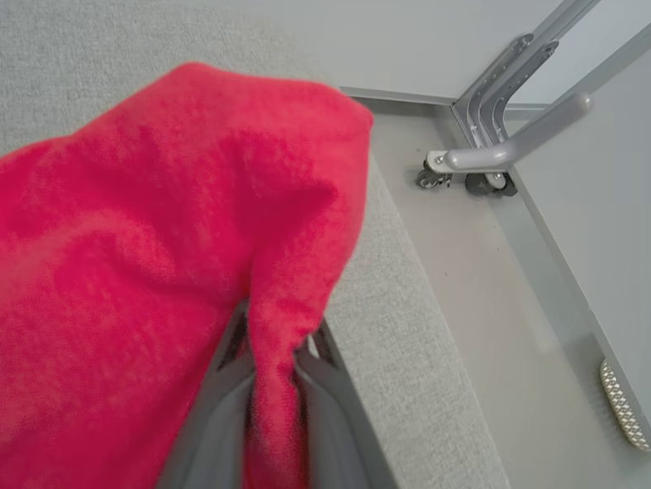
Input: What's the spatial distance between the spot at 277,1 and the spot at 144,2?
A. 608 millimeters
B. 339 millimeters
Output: B
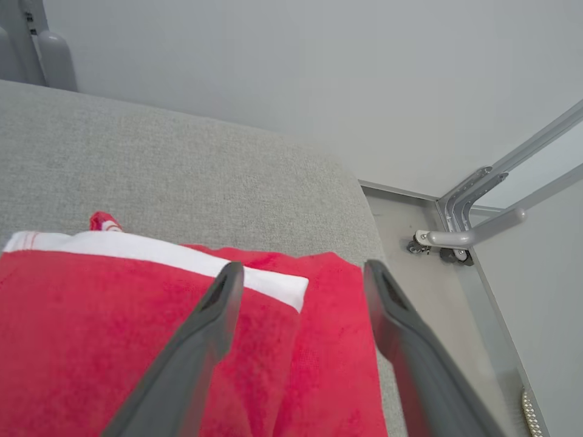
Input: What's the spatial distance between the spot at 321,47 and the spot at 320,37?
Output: 17 millimeters
